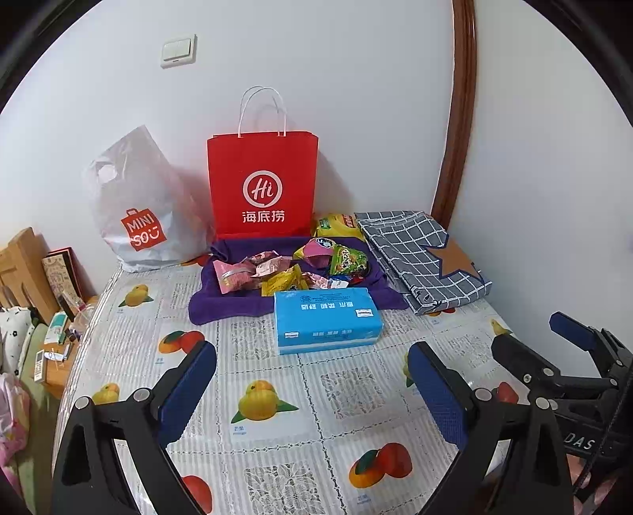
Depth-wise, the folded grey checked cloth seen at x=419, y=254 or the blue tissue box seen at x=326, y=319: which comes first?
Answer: That would be the blue tissue box.
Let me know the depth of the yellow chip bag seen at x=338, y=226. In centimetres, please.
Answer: Approximately 61.6 centimetres.
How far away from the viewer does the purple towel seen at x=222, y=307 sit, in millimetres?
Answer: Its depth is about 387 millimetres.
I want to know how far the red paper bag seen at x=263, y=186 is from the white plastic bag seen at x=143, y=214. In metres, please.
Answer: They're about 0.267 metres apart.
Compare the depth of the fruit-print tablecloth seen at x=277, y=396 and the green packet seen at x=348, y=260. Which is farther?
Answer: That would be the green packet.
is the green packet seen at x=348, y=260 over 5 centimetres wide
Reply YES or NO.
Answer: YES
